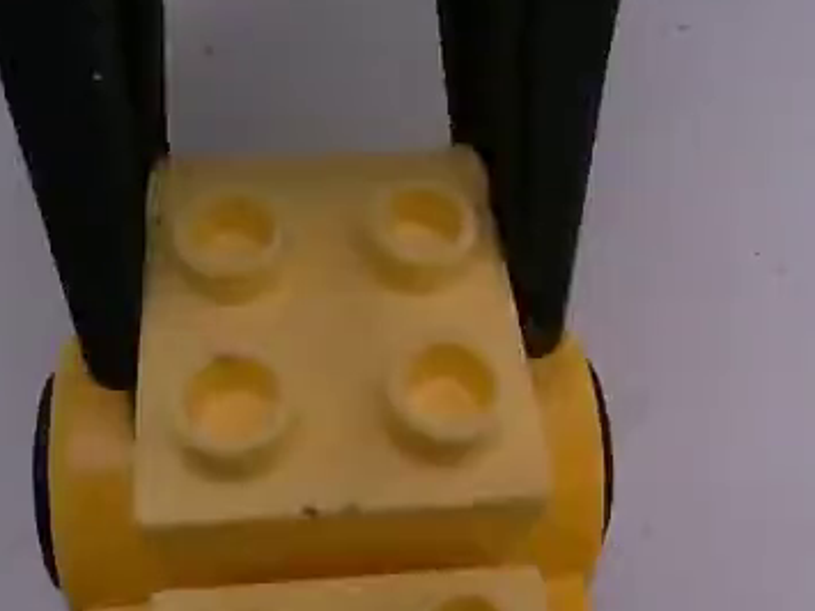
Query: How broad is the yellow block seen at column 334, row 373? A rough figure will do.
Result: Approximately 0.03 m.
Query: How far does the yellow block seen at column 334, row 373 lie from the point of view of this shot? A rough figure will do.
Result: Maybe 0.07 m.
